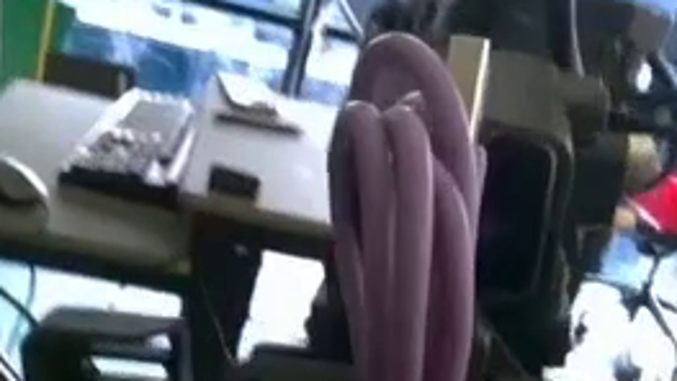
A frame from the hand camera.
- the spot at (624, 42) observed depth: 22.3 cm.
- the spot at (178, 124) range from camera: 137.2 cm.
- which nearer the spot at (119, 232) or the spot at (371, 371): The spot at (371, 371).
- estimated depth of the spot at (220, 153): 113.2 cm.
